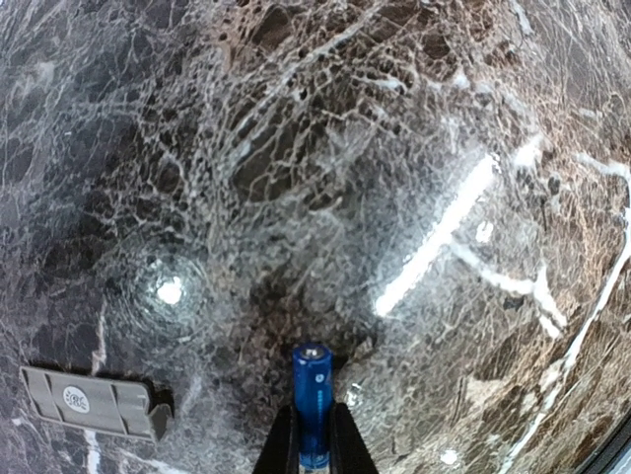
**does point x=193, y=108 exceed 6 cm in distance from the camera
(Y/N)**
Y

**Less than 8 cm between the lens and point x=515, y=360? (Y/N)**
N

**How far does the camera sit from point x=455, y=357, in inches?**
3.8 in

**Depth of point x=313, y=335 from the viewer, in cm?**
9.1 cm

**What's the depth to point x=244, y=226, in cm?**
8.5 cm

